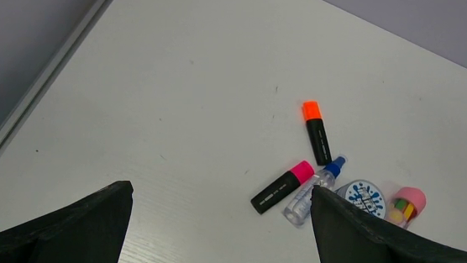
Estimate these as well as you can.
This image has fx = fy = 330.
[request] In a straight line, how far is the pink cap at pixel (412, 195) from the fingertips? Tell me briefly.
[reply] The gap is 42.0 cm.
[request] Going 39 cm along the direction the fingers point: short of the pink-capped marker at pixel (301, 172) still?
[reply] nope
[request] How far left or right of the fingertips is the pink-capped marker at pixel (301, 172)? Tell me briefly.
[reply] My estimate is 10.0 cm to the right.
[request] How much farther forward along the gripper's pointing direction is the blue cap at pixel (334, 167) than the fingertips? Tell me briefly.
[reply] Around 20.6 cm to go.
